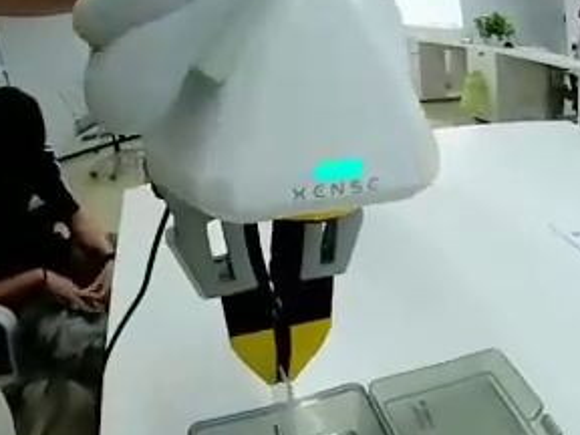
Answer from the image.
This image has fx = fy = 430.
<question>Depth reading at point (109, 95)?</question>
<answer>69 millimetres</answer>
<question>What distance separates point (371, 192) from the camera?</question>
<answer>87 millimetres</answer>
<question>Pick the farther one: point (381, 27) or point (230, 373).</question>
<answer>Point (230, 373)</answer>
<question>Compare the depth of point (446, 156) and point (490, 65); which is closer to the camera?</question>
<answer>Point (446, 156)</answer>
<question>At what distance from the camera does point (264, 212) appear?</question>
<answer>84 millimetres</answer>
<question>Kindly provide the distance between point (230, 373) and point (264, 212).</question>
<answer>287 millimetres</answer>
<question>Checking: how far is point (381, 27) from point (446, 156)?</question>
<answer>753 millimetres</answer>
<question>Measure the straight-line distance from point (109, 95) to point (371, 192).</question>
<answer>54 millimetres</answer>
